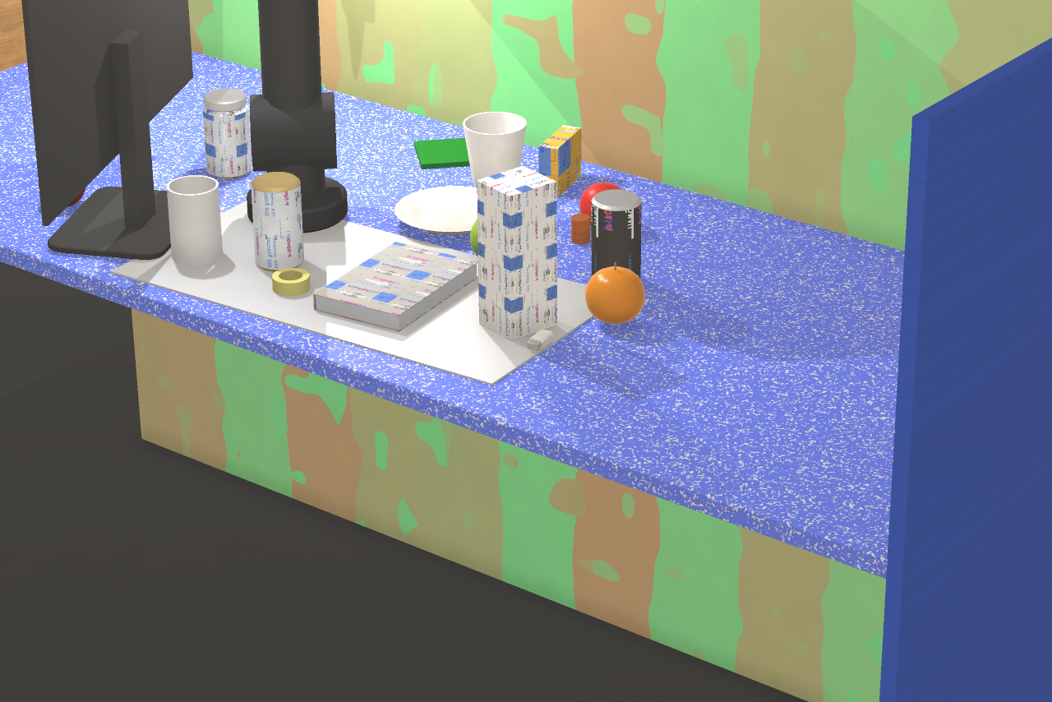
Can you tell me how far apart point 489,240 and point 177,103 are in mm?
980

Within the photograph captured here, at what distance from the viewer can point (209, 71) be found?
441.9cm

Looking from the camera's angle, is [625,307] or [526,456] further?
[526,456]

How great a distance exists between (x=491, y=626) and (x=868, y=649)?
641 millimetres

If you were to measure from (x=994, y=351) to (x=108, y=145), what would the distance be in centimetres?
132.5

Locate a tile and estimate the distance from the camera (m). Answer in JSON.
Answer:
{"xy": [442, 153], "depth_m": 4.074}

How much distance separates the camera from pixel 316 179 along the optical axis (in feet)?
12.570

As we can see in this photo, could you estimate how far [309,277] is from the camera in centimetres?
365.0

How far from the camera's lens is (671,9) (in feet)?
12.664

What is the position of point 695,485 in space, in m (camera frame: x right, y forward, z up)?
(0.196, 3.168, -0.155)

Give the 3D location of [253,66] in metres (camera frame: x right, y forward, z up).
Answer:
(-0.439, 4.430, 0.458)

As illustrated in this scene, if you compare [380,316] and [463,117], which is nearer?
[380,316]

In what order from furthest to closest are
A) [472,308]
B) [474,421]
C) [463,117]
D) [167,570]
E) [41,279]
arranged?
[41,279] → [167,570] → [463,117] → [472,308] → [474,421]

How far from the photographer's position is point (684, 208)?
390.0 cm

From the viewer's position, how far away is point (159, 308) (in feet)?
11.939

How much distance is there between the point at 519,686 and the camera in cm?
421.3

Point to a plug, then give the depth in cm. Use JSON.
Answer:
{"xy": [540, 339], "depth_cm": 347.9}

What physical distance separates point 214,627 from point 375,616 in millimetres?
257

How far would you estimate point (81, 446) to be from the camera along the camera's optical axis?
4931 mm
